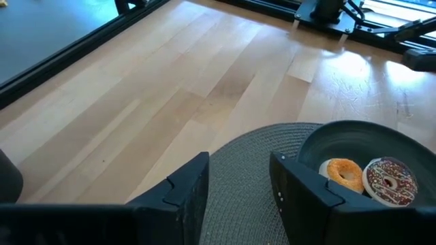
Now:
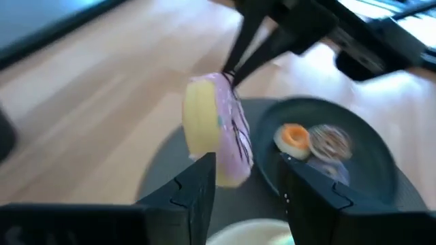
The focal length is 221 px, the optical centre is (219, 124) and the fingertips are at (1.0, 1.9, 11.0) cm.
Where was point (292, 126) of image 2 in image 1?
[340, 160]
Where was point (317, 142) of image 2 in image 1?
[374, 180]
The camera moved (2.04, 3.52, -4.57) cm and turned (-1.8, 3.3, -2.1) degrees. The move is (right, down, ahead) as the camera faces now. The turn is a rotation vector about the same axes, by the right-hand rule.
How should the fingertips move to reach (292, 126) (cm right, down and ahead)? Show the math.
In image 1: (340, 160)
Lens distortion: small
With the camera's turn undone = (340, 160) rotated by (1.8, -3.3, 2.1) degrees = (322, 156)
Parallax in x = 322 - 292 = 30 px
Pixels from centre = 322 - 219 = 103 px
Depth = (focal length * move right - pixels from centre * move ahead) / parallax = (221 * 2.04 - 103 * (-4.57)) / 30 = (450.84 - (-470.71)) / 30 = 921.55 / 30 = 30.7 cm
Right of the camera = (x - centre x) * depth / focal length = (292 - 219) * 30.7 / 221 = 10.1 cm
Down from the camera = (y - centre y) * depth / focal length = (126 - 124) * 30.7 / 221 = 0.3 cm
From the fingertips = (right, down, depth) - fingertips = (10.1, 0.3, 30.7) - (1.0, 1.9, 11.0) = (9.1, -1.6, 19.7) cm
Would closing now pinch that exact spot? no
